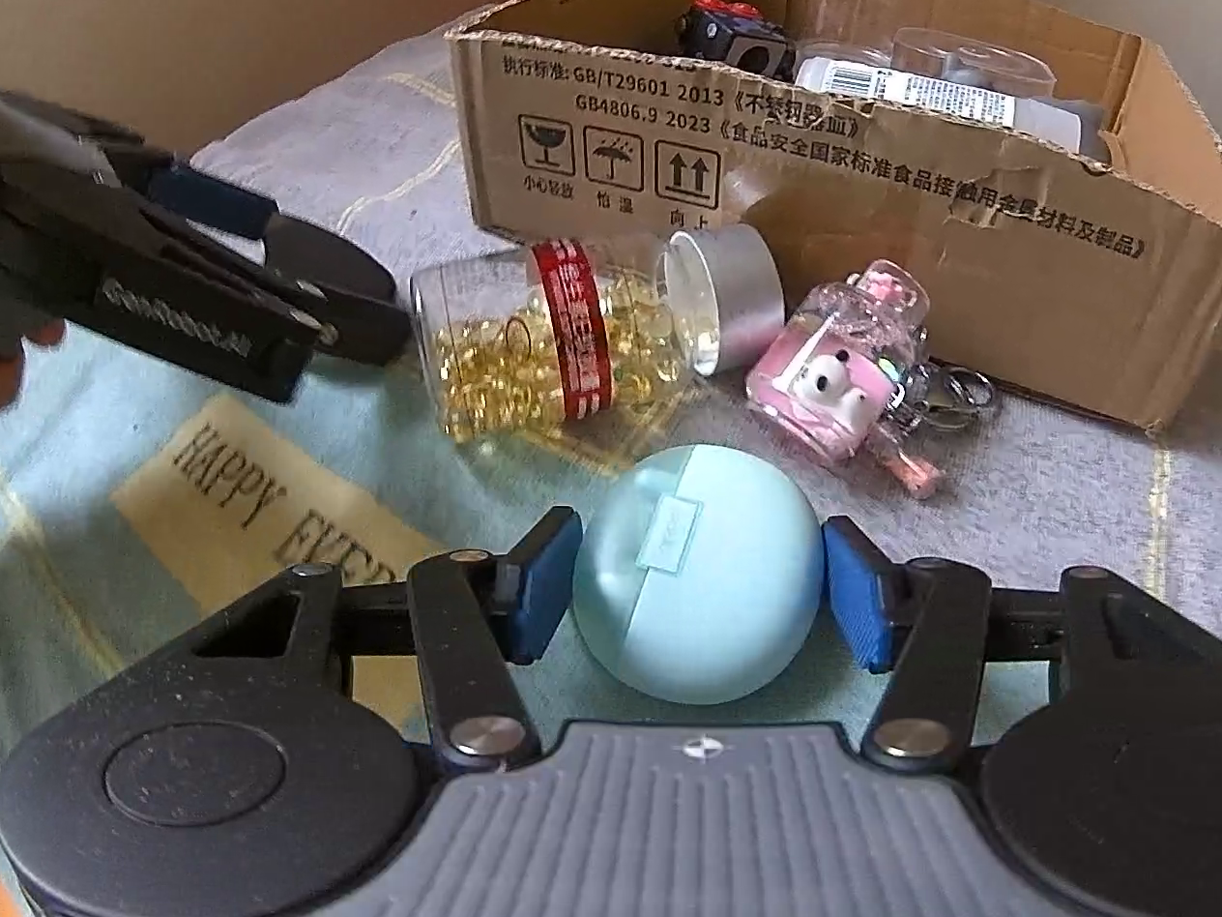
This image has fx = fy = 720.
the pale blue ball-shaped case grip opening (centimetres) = 4.5
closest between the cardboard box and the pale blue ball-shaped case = pale blue ball-shaped case
